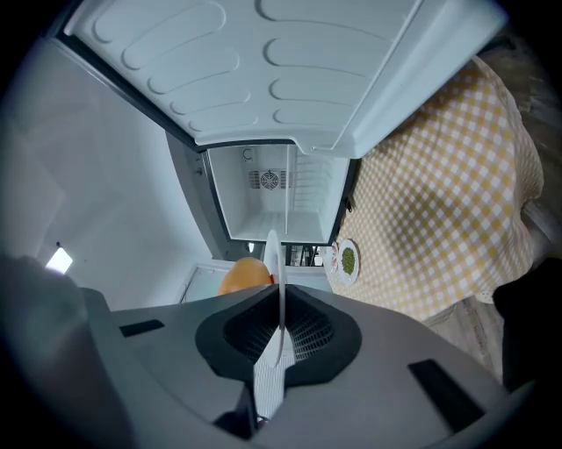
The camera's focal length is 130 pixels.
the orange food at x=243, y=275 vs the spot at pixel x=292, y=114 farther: the spot at pixel x=292, y=114
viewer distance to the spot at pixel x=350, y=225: 43.3 cm
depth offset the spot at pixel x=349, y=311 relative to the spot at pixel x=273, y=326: -3.3 cm
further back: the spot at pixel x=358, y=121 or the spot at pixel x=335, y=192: the spot at pixel x=335, y=192
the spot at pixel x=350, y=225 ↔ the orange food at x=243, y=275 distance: 41.7 cm
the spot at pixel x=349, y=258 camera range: 42.3 cm
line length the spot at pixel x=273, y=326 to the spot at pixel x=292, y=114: 30.0 cm
